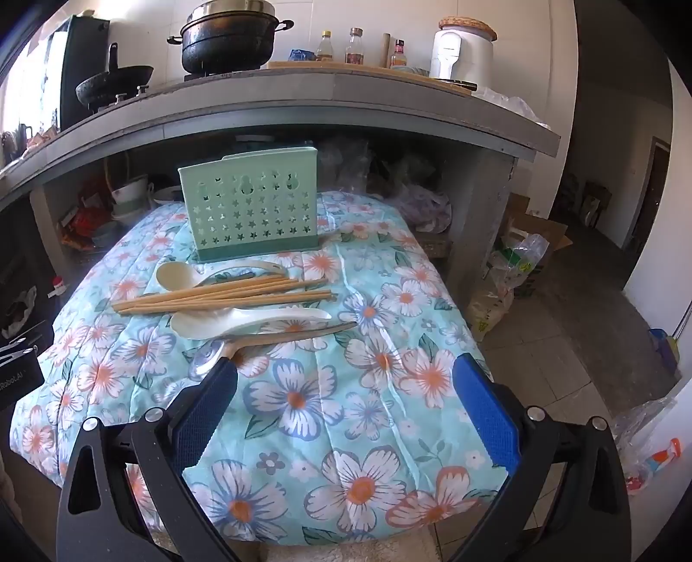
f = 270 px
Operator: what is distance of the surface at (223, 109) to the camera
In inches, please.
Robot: 14.8 in
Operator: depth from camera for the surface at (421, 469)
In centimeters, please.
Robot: 14.8 cm
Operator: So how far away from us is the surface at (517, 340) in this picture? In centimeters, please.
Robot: 90.3 cm
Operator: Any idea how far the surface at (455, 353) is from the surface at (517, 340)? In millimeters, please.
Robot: 904 mm
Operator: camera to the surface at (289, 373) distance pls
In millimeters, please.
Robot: 203 mm
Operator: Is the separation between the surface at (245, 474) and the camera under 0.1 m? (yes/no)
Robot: no
